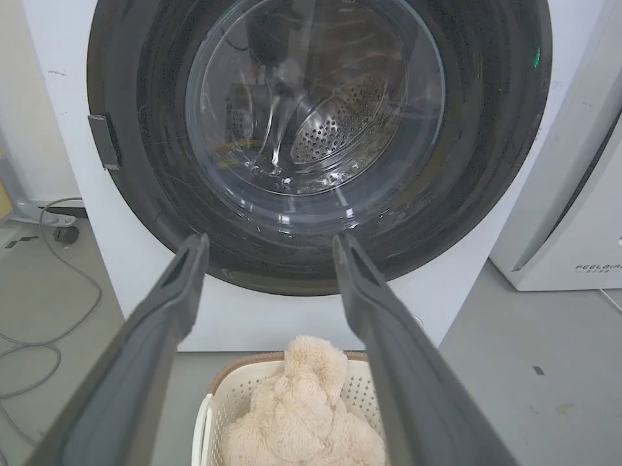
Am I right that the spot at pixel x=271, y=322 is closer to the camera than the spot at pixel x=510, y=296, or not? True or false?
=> True
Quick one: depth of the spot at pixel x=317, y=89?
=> 0.403 m
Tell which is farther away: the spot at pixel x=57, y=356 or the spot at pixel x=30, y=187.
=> The spot at pixel x=30, y=187
